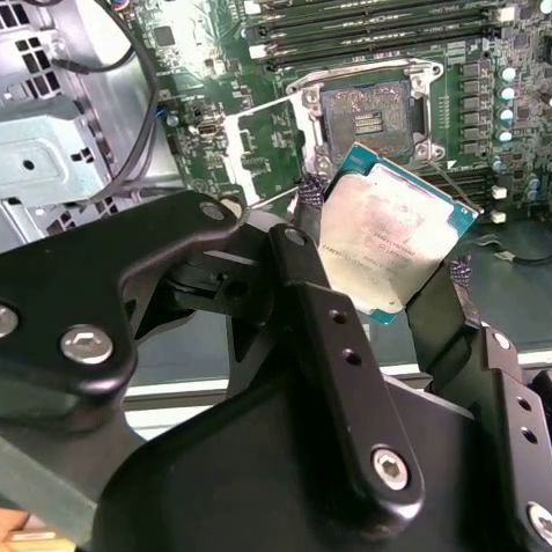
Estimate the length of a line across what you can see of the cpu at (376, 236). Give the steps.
Physical size ≈ 4.1 cm
Opposite edges: (323, 205), (434, 270)
Size in the image = √((434 − 323)² + (270 − 205)²) = 129 px
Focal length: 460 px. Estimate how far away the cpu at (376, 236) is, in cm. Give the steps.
Distance = focal length × physical size ÷ size in the image = 460 × 4.1 ÷ 129 = 14.6 cm
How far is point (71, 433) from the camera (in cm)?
6.1
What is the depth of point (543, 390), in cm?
11.0
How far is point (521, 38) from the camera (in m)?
0.28
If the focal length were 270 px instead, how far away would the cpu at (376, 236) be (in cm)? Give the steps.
Distance = focal length × physical size ÷ size in the image = 270 × 4.1 ÷ 129 = 8.6 cm
